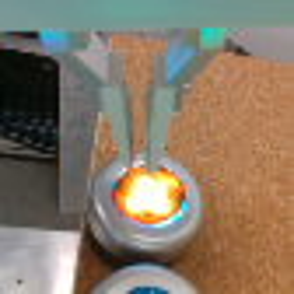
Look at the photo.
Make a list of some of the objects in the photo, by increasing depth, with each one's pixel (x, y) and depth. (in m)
- silver round tin: [134, 243], 0.194 m
- black keyboard: [19, 61], 1.601 m

